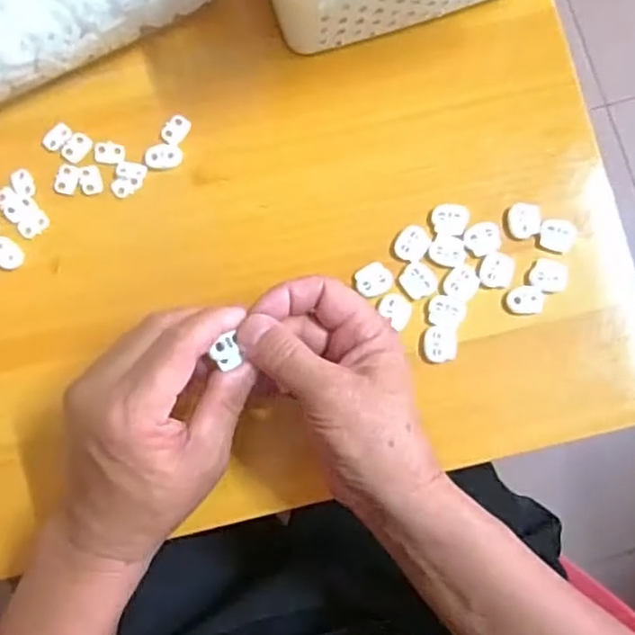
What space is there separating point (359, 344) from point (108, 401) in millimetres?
128

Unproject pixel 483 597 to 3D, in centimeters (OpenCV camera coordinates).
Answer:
(8.1, 13.7, 32.8)

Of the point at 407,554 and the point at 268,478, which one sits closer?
the point at 407,554

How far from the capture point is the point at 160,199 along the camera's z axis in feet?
1.41

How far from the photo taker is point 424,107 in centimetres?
43.9

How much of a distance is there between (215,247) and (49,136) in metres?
0.13

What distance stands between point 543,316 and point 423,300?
0.08m

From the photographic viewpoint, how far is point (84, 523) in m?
0.33

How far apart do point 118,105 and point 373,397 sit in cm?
26.1

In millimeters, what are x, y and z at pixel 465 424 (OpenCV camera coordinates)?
(92, 67, 416)

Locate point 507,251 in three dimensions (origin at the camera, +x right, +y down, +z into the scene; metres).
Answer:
(0.120, -0.042, 0.423)

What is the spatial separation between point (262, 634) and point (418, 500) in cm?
21.2

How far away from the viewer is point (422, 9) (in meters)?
0.41

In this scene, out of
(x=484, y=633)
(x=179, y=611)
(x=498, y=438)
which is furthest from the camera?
(x=179, y=611)

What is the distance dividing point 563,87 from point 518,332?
167mm

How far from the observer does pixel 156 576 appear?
0.47 meters

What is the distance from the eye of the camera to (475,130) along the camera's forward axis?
0.44 m

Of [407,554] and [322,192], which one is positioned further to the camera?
[322,192]

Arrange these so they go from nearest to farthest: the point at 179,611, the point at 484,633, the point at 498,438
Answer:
the point at 484,633
the point at 498,438
the point at 179,611

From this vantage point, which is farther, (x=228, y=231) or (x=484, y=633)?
(x=228, y=231)

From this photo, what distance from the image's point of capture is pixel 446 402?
416 millimetres

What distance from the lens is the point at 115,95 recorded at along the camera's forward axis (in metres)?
0.44

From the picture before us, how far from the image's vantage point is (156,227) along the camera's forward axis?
428 mm
